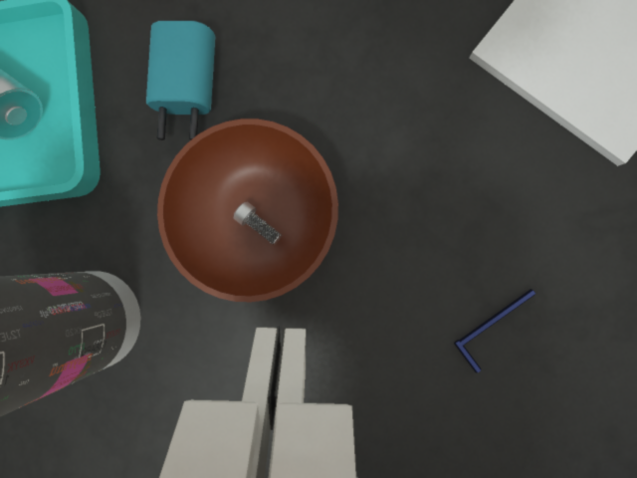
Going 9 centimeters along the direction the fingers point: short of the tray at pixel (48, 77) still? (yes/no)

yes

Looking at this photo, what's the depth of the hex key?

approximately 21.3 centimeters

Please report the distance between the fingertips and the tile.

approximately 21.8 centimeters

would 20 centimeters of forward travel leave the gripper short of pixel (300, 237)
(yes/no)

no

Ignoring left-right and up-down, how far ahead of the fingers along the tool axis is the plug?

approximately 15.0 centimeters

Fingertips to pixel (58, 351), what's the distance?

approximately 11.5 centimeters

